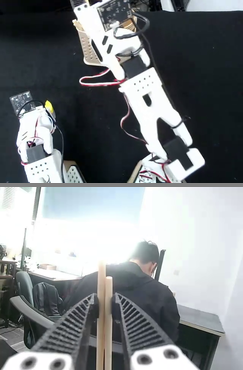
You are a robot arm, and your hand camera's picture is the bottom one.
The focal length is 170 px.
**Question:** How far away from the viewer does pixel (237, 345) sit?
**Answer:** 1595 mm

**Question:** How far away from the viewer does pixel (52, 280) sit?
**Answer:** 1888 mm

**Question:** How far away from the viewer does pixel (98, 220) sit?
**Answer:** 2282 mm

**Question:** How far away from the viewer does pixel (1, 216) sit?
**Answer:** 2328 mm

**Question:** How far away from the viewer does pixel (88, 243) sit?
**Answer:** 2332 mm

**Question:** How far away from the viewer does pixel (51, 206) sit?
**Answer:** 2601 mm

